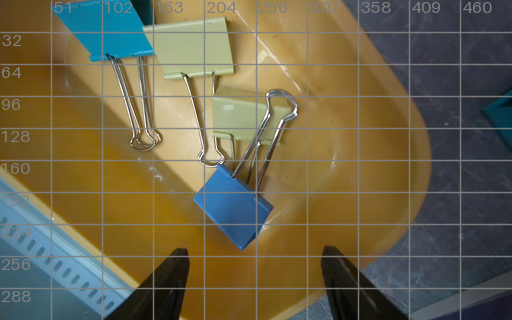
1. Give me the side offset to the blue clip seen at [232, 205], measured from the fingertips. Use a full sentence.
The left/right gap between the gripper fingers and the blue clip seen at [232, 205] measures 0.6 inches left.
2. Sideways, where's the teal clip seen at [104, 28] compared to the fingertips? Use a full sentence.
Taken left-right from the claw, the teal clip seen at [104, 28] is located 3.8 inches left.
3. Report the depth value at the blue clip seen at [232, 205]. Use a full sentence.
From where the picture was taken, the blue clip seen at [232, 205] is about 5.0 inches away.
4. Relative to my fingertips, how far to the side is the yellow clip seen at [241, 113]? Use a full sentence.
The side-to-side move that centers the gripper on the yellow clip seen at [241, 113] is 0.3 inches left.
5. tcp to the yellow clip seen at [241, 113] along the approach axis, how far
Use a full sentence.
Looking down the gripper's axis, the fingertips are behind the yellow clip seen at [241, 113] by 2.2 inches.
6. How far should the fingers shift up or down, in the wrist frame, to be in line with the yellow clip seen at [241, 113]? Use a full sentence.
In the gripper's frame, the yellow clip seen at [241, 113] sits relative to its pointing line, up or down, at 2.3 inches up.
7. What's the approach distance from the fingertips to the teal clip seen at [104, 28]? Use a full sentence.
The approach-axis offset between the TCP and the teal clip seen at [104, 28] is 3.0 inches.
